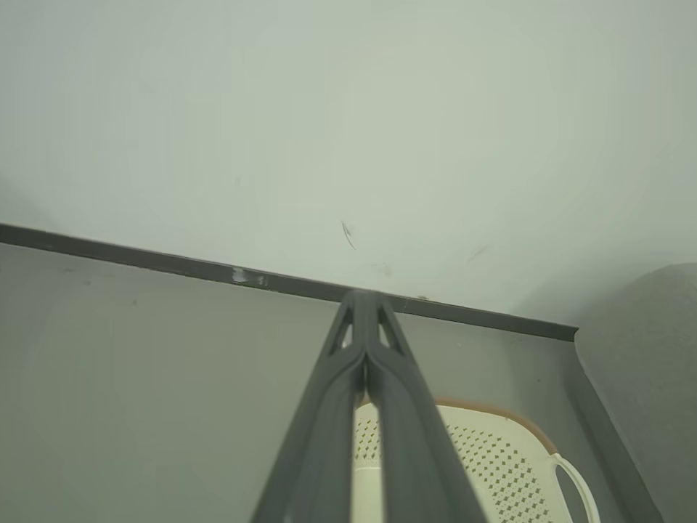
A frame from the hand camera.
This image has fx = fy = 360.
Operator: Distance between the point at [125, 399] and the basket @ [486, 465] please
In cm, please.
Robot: approx. 51.0 centimetres
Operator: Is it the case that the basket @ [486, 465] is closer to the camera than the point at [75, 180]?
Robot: yes
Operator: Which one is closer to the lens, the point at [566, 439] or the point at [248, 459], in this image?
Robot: the point at [248, 459]
